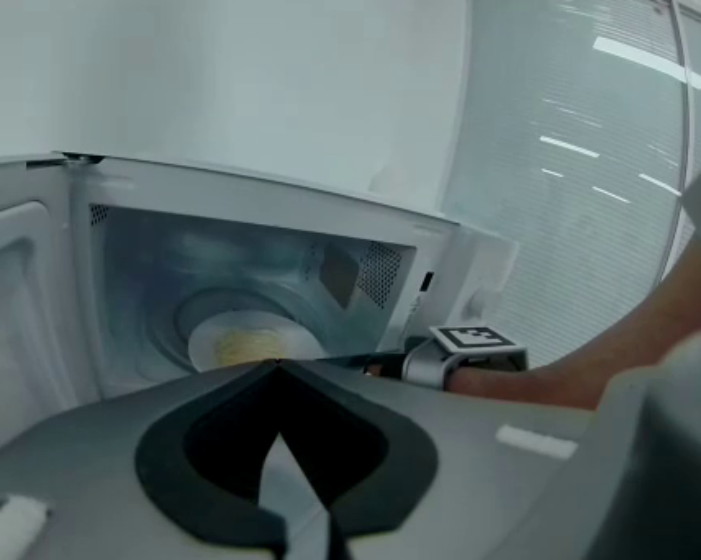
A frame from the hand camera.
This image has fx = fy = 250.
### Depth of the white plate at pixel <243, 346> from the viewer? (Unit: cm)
~25.6cm

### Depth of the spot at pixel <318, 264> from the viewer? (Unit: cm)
~42.3cm

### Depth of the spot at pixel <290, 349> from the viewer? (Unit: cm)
~28.8cm

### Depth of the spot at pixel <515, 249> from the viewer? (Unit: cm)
~27.9cm

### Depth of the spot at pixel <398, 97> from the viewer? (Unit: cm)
~91.3cm

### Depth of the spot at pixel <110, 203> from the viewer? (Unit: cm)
~10.6cm

